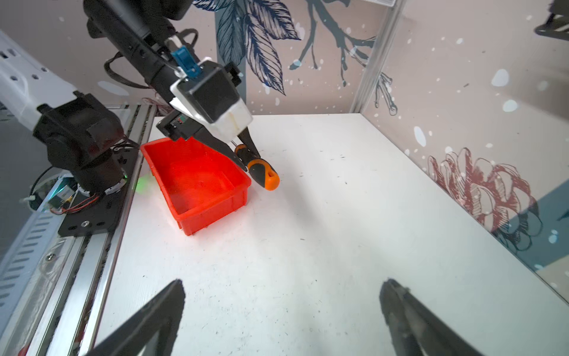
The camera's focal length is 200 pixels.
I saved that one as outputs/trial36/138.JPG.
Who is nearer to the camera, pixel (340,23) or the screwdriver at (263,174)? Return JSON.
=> {"value": "screwdriver at (263,174)"}
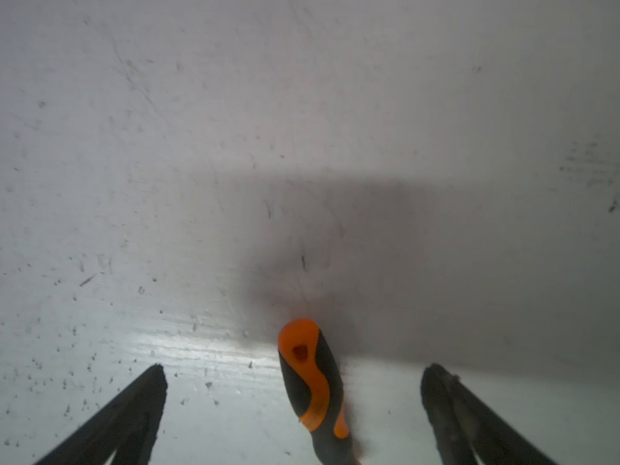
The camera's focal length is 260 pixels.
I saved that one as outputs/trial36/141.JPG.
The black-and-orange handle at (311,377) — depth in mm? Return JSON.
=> {"value_mm": 112}
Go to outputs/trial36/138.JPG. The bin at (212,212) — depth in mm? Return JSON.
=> {"value_mm": 335}
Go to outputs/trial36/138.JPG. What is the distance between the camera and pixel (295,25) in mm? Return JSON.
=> {"value_mm": 585}
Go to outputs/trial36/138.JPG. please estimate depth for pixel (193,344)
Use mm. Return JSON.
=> {"value_mm": 239}
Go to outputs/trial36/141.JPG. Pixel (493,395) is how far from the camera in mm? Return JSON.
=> {"value_mm": 134}
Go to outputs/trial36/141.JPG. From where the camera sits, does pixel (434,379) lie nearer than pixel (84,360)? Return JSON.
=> {"value": true}
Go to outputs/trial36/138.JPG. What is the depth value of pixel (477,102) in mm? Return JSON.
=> {"value_mm": 476}
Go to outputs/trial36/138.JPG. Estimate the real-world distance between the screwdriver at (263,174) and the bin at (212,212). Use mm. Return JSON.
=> {"value_mm": 156}
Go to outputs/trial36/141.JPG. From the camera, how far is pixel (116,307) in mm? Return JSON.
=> {"value_mm": 137}
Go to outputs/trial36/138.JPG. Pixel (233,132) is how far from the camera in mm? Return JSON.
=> {"value_mm": 156}
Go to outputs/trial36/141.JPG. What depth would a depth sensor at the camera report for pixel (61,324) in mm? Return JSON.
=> {"value_mm": 139}
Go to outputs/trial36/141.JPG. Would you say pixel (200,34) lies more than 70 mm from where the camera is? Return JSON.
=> {"value": true}
